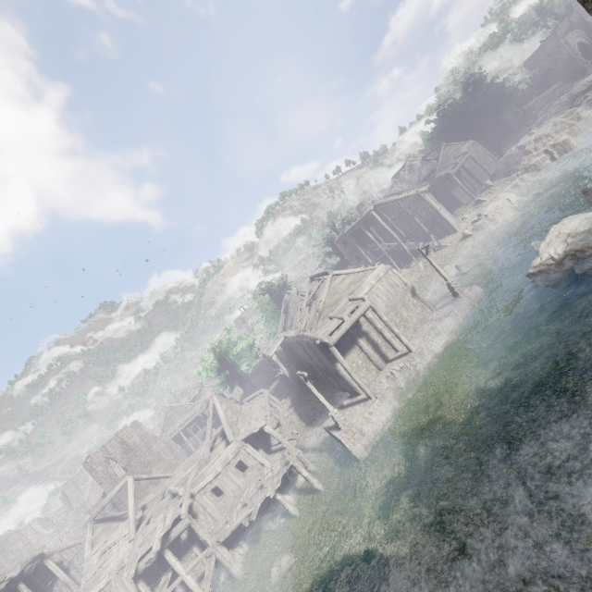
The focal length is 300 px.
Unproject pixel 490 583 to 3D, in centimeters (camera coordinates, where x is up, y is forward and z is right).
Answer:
(-841, 867, 570)

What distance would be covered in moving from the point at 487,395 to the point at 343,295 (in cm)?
1200

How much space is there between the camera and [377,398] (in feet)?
65.1

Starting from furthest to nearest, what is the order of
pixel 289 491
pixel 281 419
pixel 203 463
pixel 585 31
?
pixel 585 31 > pixel 281 419 > pixel 203 463 > pixel 289 491

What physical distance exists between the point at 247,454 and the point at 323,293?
13149 mm

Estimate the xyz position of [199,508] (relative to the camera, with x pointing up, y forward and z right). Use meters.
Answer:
(-14.97, 20.88, -6.82)

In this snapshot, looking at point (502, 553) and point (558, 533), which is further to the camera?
point (502, 553)

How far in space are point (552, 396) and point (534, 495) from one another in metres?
4.26

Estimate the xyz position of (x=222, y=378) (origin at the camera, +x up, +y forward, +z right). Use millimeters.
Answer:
(-11511, 41156, -10225)

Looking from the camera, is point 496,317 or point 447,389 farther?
point 496,317

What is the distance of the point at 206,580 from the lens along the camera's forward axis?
1839cm

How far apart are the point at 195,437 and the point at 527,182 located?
51.3m

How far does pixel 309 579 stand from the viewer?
14.3 metres

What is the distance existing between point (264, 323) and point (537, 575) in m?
35.4

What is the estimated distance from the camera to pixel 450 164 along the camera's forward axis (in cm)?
4238

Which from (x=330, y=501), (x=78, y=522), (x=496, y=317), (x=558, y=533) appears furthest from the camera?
(x=78, y=522)

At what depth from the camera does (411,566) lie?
35.9 ft

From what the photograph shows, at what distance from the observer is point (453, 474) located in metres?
12.7

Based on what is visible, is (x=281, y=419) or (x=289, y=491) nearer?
(x=289, y=491)

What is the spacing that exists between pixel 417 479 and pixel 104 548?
898 inches

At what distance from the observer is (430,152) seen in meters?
44.7

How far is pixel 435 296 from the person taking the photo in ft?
93.8

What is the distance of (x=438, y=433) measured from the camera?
15.3 meters
